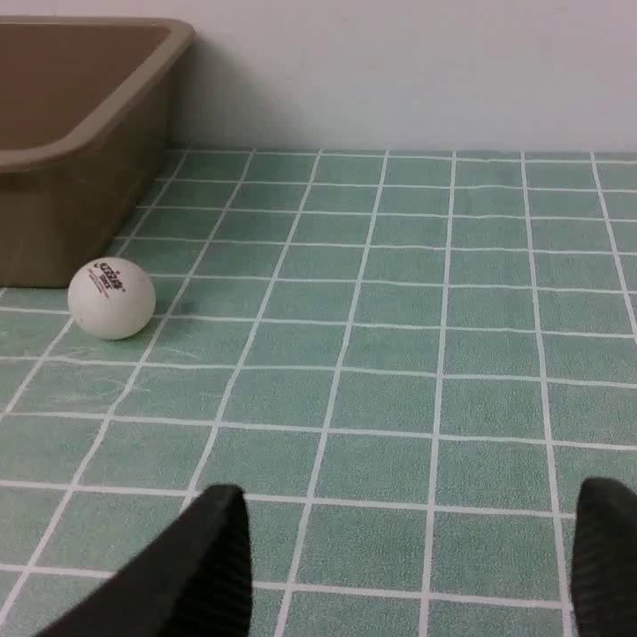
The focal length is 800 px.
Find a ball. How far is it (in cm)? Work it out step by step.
Location: (111, 297)
Edges: (111, 257), (111, 339)
Size in the image = 339 − 257 = 82 px
Physical size ≈ 3.9 cm
Depth = focal length × physical size ÷ size in the image = 800 × 3.9 ÷ 82 = 38.0 cm
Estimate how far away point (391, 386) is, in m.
0.370
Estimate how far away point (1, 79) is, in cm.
55.0
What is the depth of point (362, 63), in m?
0.548
